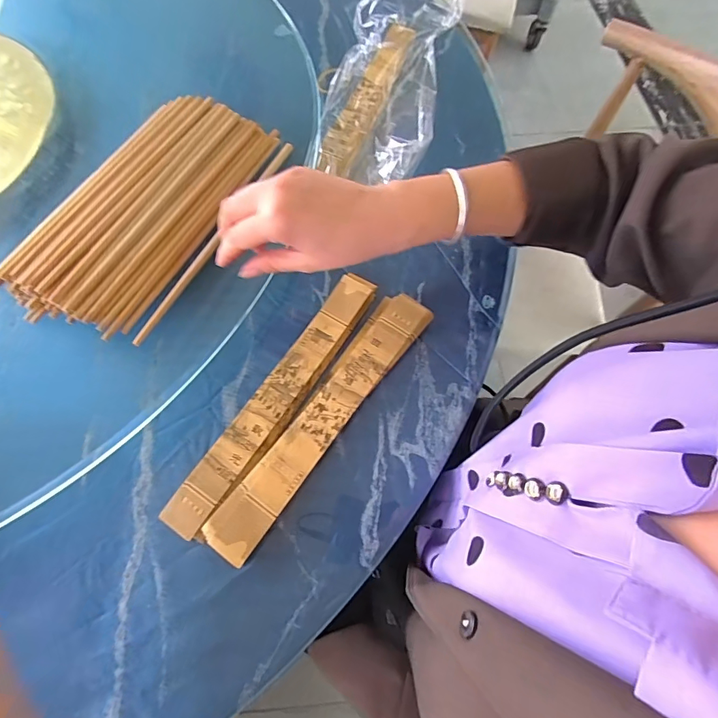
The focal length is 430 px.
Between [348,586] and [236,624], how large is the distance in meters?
0.087

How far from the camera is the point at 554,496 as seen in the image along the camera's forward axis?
0.777 ft

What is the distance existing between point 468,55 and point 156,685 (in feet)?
2.475

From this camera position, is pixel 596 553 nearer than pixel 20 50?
Yes

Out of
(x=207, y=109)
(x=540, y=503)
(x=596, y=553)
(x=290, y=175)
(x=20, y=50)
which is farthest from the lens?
(x=20, y=50)

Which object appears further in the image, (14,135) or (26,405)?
(14,135)

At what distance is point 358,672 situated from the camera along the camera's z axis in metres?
0.484

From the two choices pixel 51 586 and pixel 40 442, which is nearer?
pixel 51 586

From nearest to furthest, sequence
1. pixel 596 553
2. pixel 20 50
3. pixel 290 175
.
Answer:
1. pixel 596 553
2. pixel 290 175
3. pixel 20 50

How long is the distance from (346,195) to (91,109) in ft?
1.285

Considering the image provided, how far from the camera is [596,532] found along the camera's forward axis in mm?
211

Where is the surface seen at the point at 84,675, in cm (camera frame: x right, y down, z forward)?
(-19.6, 22.6, 30.0)

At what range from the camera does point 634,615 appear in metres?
0.139

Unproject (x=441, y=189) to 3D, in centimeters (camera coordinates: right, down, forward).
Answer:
(6.1, -12.7, 32.9)

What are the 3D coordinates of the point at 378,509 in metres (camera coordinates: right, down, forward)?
(0.015, 0.122, 0.355)

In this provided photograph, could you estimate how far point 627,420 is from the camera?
22.7cm

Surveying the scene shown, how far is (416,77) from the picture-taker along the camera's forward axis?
0.548 m

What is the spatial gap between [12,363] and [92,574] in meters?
0.202

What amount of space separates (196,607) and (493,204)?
37.9cm

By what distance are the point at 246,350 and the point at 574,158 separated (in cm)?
31.5

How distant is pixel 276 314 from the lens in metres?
0.417

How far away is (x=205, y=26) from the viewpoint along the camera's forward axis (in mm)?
541

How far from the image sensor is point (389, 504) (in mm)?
357
